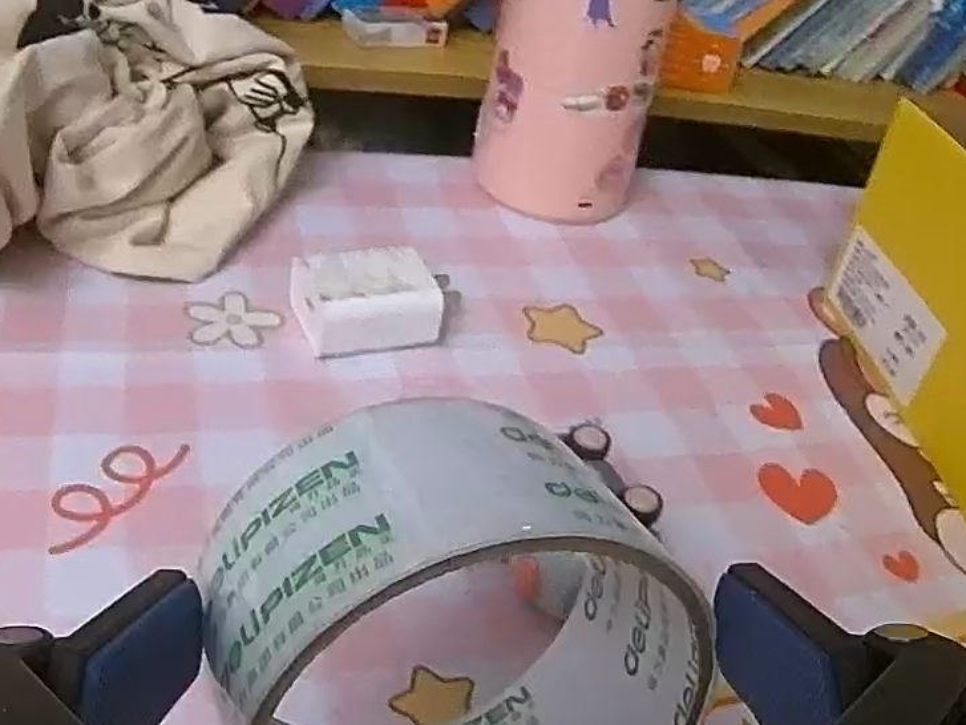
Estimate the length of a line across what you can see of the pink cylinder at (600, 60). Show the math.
Physical size: about 8.4 cm
Opposite edges: (494, 33), (659, 75)
Apparent size = sqrt((659 - 494)^2 + (75 - 33)^2) = 170 px
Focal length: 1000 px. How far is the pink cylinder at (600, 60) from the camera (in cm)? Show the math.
Distance from the camera = focal length * physical size / apparent size = 1000 * 8.4 / 170 = 49.4 cm
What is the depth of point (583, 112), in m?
0.47
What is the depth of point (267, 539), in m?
0.14
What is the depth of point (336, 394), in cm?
37.5
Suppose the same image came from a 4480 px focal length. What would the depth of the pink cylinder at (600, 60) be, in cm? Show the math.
Distance from the camera = focal length * physical size / apparent size = 4480 * 8.4 / 170 = 221.4 cm
